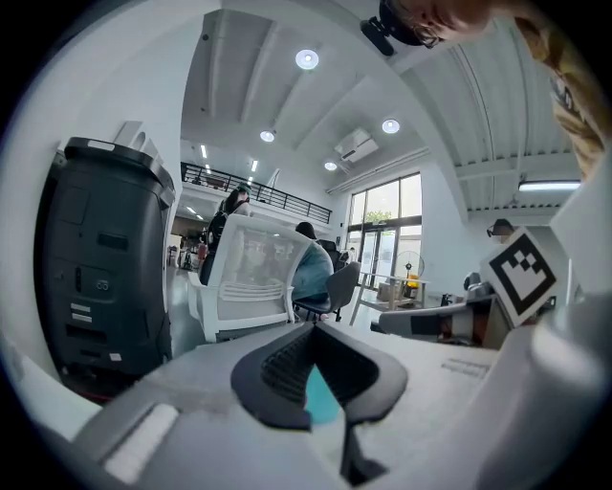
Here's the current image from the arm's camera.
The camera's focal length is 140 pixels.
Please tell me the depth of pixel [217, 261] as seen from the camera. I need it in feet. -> 1.7
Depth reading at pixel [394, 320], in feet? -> 0.4
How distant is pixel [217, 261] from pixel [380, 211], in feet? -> 17.7
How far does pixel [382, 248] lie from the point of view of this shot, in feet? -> 15.0
